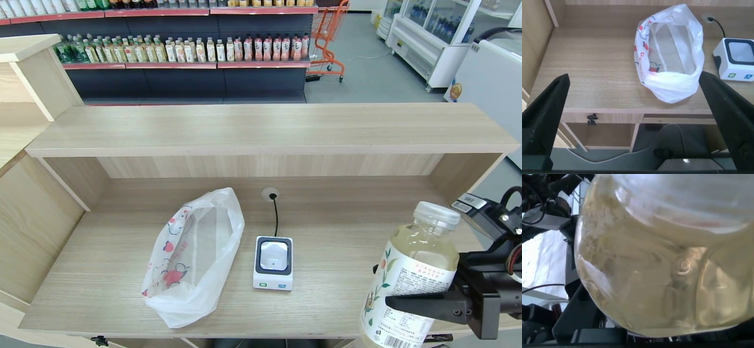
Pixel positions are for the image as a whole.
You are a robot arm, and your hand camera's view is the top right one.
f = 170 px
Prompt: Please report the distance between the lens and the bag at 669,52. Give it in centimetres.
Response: 53

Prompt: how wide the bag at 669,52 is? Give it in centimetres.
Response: 19

